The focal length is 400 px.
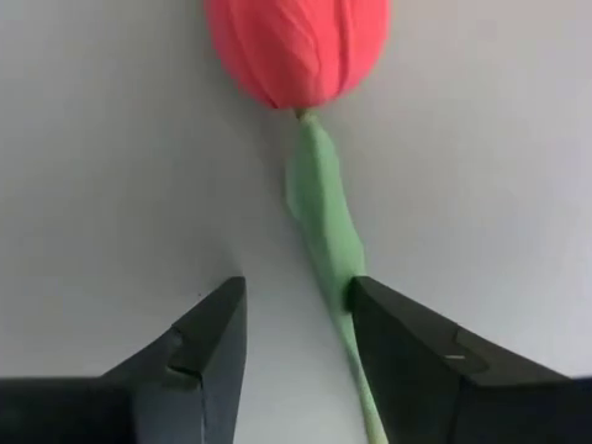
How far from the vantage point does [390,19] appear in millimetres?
90

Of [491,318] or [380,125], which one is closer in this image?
[380,125]

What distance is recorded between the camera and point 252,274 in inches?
4.21

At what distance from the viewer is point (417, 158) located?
4.07 inches

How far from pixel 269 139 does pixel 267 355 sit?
0.064m

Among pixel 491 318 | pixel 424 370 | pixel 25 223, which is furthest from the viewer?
pixel 491 318

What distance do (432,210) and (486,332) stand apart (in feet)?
0.164

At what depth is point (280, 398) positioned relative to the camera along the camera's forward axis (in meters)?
0.126

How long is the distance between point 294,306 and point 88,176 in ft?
0.209

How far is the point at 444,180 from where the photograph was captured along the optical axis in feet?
0.352

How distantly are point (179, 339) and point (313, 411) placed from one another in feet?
0.266

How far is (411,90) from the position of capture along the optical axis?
0.096 m

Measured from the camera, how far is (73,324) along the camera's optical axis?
4.03 inches

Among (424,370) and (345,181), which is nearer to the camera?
(424,370)

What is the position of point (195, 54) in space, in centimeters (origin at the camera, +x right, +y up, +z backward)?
(-2.2, 3.6, -8.4)

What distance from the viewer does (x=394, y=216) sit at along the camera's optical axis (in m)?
0.108

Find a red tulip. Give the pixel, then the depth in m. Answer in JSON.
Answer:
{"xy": [300, 49], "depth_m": 0.073}

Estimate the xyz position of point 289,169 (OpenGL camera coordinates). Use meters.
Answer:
(-0.002, 0.013, -0.097)
